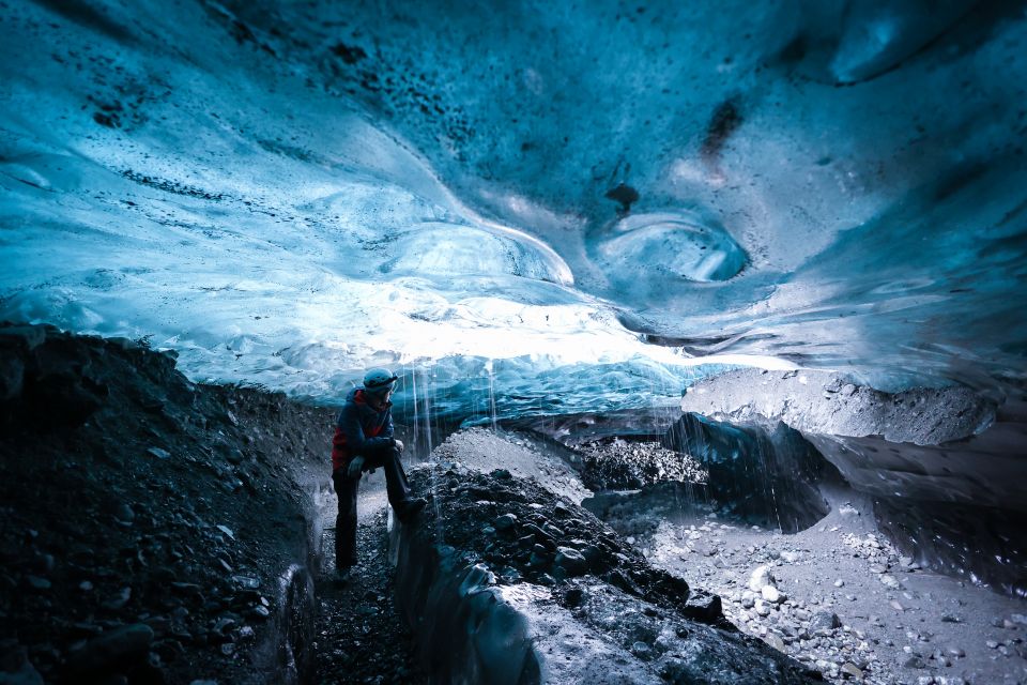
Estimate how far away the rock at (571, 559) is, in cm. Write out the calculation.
Opposite edges: (554, 563), (587, 563)
Actual span ≈ 26.9 cm
Span in pixels = 587 - 554 = 33 px
Focal length ≈ 370 px
Depth = focal length * actual span / span in pixels = 370 * 26.9 / 33 = 301.6 cm
